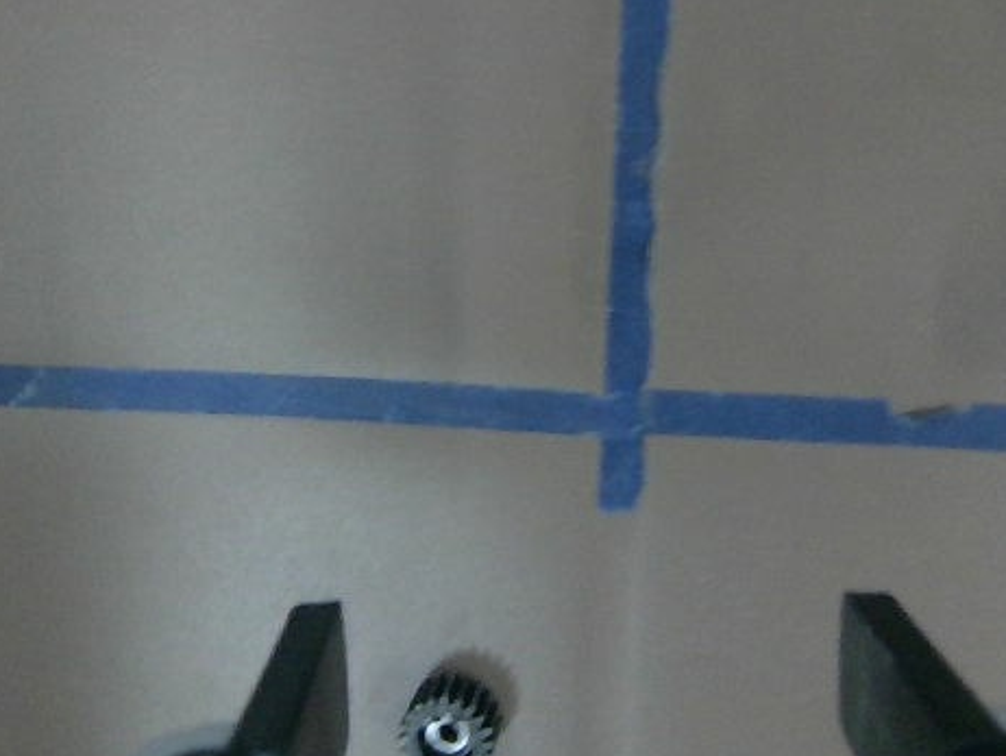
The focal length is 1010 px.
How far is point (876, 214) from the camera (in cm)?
20.9
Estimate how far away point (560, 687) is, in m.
0.231
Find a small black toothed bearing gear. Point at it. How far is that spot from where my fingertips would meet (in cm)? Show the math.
Where the fingertips would meet: at (588, 639), depth ≈ 16.0 cm
Small black toothed bearing gear: at (449, 733), depth ≈ 23.4 cm
Forward = object depth − fingertip depth = 23.4 − 16.0 = 7.4 cm
Right of the fingertips ≈ -2.7 cm
Down from the fingertips ≈ 4.8 cm
Straight-line distance = √(forward² + right² + down²) = √(7.4² + (-2.7)² + 4.8²) = 9.2 cm
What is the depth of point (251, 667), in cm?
24.1
